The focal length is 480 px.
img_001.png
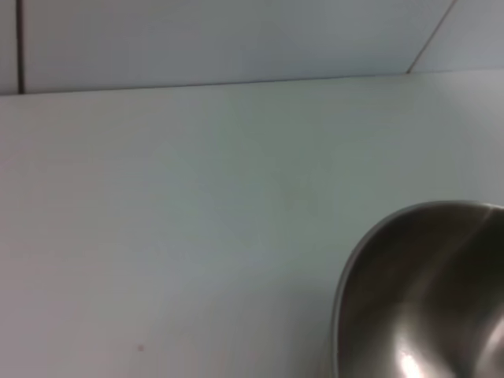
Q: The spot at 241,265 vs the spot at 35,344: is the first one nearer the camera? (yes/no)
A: no
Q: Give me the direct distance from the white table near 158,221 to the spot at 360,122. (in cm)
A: I'd say 23.1 cm.
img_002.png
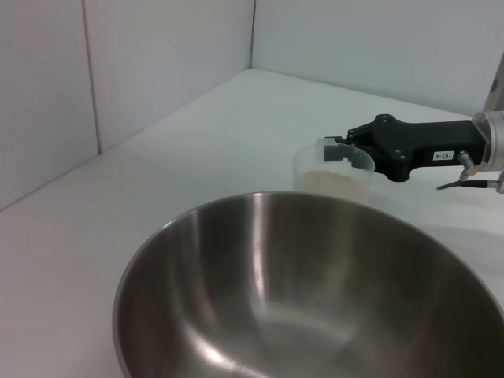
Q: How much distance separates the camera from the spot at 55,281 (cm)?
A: 39.9 cm from the camera.
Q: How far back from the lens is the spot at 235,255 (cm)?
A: 36.5 cm or so.
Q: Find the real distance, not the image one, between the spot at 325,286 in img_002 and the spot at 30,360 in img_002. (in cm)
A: My estimate is 22.0 cm.
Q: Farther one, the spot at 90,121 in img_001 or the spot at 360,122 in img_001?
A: The farther one is the spot at 360,122 in img_001.
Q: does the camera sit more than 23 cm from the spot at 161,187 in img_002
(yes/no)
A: yes
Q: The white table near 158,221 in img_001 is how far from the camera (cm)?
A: Roughly 30.4 cm.
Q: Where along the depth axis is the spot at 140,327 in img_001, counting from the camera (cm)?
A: I'd say 25.4 cm.
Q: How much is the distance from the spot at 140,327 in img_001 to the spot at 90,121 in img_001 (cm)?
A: Approximately 16.3 cm.
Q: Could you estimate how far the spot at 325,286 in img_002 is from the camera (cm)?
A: The camera is 37.8 cm from the spot at 325,286 in img_002.
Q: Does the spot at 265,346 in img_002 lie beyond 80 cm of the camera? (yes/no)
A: no
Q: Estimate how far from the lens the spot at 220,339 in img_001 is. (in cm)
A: Maybe 26.3 cm.
